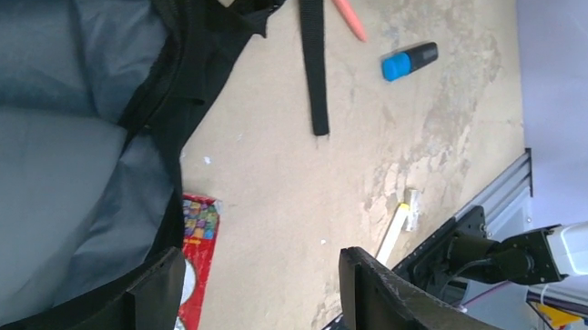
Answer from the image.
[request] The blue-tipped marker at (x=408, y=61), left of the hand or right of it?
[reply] right
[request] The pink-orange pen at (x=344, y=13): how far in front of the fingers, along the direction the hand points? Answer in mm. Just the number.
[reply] 324
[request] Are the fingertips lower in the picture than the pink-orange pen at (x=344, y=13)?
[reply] yes
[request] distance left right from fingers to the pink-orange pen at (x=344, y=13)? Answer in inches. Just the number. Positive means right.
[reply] 2.6
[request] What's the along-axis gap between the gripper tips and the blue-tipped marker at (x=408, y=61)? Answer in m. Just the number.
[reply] 0.339
